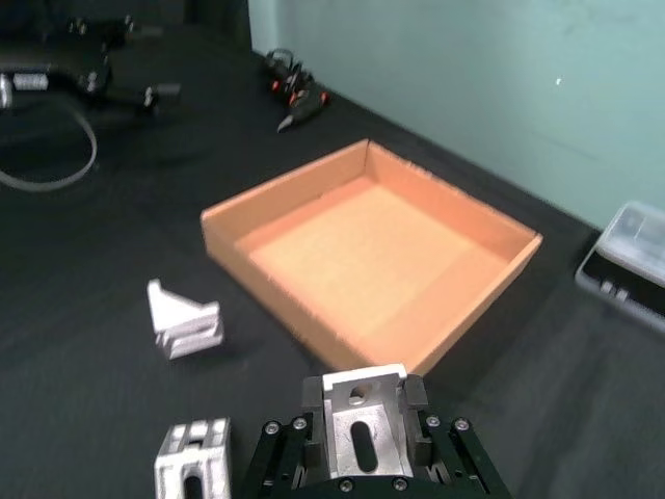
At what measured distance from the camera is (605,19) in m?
0.57

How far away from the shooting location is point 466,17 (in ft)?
2.31

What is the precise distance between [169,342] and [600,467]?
281mm

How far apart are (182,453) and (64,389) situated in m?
0.10

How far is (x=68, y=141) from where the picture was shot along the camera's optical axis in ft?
1.48

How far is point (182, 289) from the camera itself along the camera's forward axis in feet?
1.04

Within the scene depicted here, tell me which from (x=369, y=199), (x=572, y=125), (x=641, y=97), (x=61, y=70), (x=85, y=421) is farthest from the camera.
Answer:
(x=572, y=125)

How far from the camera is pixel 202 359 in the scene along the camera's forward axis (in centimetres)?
27.7

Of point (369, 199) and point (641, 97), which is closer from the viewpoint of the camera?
point (369, 199)

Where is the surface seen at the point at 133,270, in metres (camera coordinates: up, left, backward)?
(-0.016, 0.159, -0.327)

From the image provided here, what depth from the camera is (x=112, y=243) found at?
34.7cm

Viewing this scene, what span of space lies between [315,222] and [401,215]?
8.9 cm

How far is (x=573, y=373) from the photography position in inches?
11.67

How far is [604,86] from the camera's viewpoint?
23.58 inches

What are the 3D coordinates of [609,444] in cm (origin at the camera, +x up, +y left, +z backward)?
(-12.5, -17.9, -26.1)

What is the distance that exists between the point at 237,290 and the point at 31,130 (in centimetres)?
34.2

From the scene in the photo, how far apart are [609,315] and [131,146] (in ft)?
1.66

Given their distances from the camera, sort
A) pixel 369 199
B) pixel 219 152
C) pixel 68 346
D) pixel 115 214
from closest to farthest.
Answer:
pixel 68 346, pixel 115 214, pixel 369 199, pixel 219 152

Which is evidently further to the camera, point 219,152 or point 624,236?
point 219,152

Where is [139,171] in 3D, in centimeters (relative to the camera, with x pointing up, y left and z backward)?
(8.3, 20.1, -42.6)

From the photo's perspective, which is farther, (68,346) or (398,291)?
(398,291)

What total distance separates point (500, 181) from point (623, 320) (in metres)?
0.20

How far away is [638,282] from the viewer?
1.069 feet
